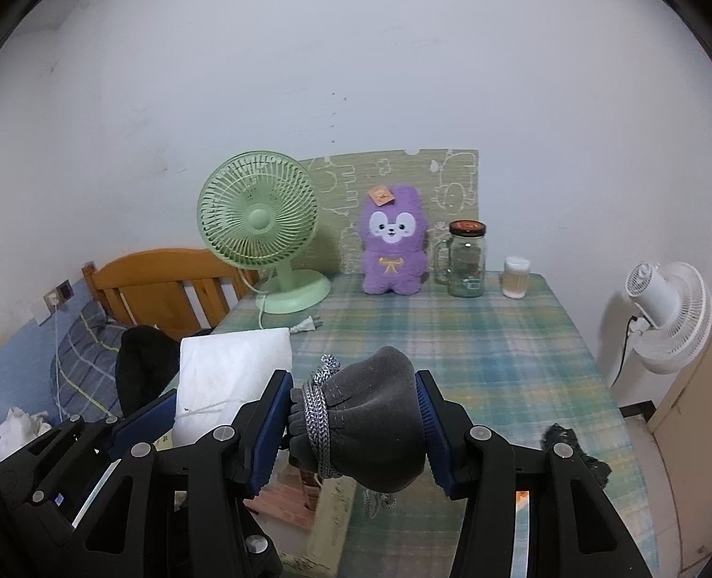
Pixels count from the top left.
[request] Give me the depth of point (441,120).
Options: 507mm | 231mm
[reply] 507mm
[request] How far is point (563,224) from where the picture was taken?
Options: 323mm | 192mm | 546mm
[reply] 546mm
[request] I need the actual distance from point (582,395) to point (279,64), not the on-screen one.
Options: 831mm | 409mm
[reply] 831mm
